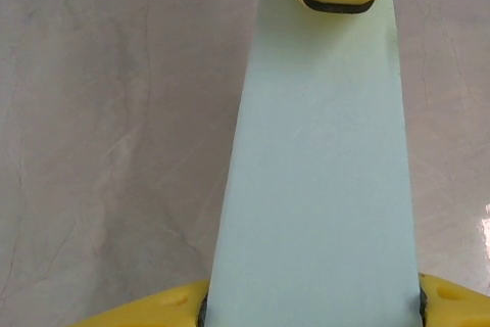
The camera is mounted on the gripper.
Input: The box at pixel column 315, row 189 — depth?
Output: Depth: 0.085m.
Input: how far left right up down to get on the box at pixel column 315, row 189
Output: Adjust 0.002m to the right and 0.028m up.
